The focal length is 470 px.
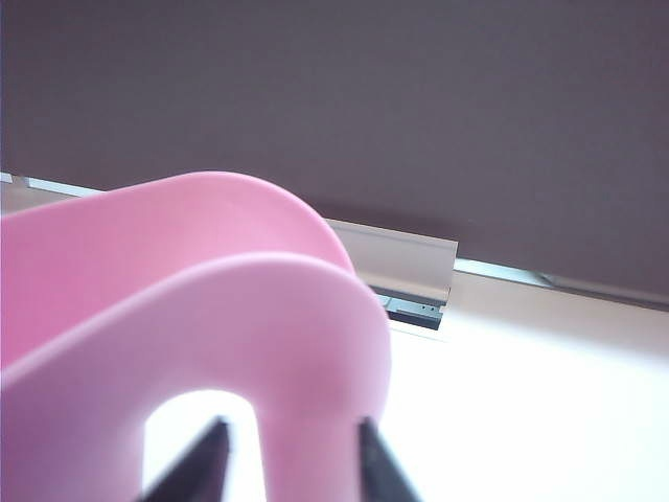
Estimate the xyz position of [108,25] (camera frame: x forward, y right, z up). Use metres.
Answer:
(0.586, -0.285, 0.275)

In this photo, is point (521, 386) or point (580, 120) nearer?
point (521, 386)

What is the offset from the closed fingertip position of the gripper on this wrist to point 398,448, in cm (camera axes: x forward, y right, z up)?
(22.7, 4.8, -9.7)

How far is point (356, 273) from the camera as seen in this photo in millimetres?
573

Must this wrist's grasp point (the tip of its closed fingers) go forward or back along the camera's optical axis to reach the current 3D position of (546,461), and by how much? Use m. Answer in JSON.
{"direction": "forward", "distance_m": 0.225}

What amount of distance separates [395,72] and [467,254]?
221mm

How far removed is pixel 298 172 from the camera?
58.3 cm

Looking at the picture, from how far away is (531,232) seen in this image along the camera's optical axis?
524 millimetres

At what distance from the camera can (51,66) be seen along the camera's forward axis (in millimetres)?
641

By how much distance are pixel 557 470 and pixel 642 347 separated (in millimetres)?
212

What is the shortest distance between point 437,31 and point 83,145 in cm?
51.3

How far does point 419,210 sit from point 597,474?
1.043ft

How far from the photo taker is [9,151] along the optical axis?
73.8 cm

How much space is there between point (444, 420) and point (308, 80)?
0.380 metres

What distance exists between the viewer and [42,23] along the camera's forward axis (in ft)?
2.024

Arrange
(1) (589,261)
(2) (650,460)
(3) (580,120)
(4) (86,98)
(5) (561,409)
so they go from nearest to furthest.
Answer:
(2) (650,460) < (5) (561,409) < (3) (580,120) < (1) (589,261) < (4) (86,98)

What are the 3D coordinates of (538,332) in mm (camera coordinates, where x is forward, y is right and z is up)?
(473, 196, -82)

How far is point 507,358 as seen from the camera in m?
0.427

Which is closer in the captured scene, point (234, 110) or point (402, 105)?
point (402, 105)

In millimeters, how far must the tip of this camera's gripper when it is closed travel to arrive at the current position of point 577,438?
320

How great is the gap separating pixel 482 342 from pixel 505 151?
19.9 centimetres

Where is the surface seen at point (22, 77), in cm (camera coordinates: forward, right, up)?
(66.6, -44.6, 24.0)

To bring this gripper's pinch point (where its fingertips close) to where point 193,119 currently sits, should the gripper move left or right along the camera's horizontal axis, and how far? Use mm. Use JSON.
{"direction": "left", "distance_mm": 176}

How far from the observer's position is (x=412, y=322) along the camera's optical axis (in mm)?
473

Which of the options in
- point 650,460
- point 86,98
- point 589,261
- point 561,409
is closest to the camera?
point 650,460

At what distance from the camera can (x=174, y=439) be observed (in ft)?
1.037
